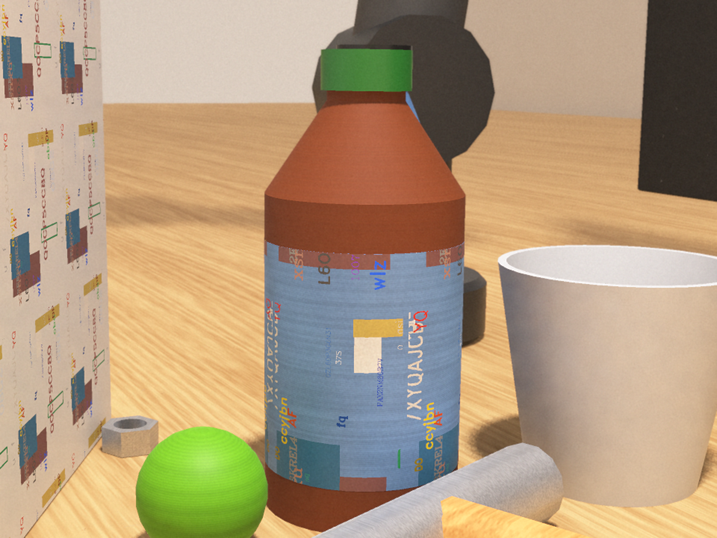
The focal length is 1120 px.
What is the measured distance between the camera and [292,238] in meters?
0.35

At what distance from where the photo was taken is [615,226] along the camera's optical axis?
43.33 inches

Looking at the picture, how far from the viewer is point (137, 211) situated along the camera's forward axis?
1.17m

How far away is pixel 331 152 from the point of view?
350mm

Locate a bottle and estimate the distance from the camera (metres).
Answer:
(361, 301), 0.345 metres

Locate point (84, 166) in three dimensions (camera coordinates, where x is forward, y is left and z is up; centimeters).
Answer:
(41.9, 10.2, 3.8)

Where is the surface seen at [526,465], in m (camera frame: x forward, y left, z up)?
(0.355, -0.053, -0.062)

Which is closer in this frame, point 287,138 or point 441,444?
point 441,444

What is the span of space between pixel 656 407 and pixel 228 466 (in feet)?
0.48

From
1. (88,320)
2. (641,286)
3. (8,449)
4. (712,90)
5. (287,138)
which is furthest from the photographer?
(287,138)

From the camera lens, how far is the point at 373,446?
35.4 cm

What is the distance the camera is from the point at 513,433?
0.46 metres

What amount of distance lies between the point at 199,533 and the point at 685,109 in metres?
0.40

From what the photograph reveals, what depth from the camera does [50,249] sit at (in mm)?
377

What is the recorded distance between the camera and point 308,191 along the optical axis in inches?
13.66

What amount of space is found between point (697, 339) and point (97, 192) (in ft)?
0.76

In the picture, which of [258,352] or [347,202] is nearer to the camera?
[347,202]

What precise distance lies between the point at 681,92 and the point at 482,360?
18.3 cm

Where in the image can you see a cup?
(615, 366)
